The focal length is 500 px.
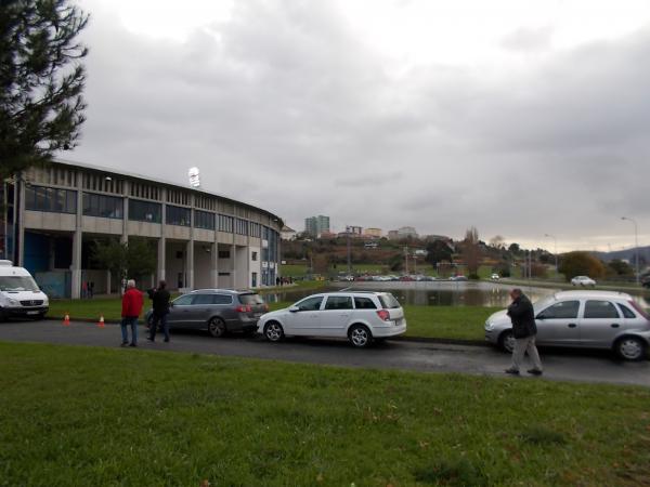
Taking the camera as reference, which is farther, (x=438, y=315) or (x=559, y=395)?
(x=438, y=315)

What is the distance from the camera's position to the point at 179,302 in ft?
54.3

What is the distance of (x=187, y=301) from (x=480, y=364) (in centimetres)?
978

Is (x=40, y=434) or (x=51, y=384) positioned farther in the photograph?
(x=51, y=384)

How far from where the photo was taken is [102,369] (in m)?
8.62

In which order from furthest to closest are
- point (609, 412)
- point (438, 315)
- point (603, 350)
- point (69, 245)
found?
point (69, 245)
point (438, 315)
point (603, 350)
point (609, 412)

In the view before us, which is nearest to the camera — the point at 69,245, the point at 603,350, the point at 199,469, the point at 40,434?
the point at 199,469

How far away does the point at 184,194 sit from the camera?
53.6 meters

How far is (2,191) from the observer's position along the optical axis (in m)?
7.14

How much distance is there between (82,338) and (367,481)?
13.2m

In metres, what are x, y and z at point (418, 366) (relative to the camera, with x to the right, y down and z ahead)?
(1.95, 2.56, 10.38)

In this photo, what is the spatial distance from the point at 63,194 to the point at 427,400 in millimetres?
41633

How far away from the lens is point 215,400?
6422 millimetres

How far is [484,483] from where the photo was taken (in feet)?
13.5

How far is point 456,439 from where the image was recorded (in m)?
5.08

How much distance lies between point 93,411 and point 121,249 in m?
31.5

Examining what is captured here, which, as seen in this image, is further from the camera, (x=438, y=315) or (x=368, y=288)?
(x=368, y=288)

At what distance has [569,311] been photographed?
12.1m

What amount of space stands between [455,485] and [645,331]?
9.53 m

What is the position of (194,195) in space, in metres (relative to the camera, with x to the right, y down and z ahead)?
(-14.42, -5.32, 54.97)

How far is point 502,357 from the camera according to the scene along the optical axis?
460 inches

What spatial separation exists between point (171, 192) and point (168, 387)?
155ft

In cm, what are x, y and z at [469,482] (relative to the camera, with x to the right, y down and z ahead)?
(120, 197, 411)
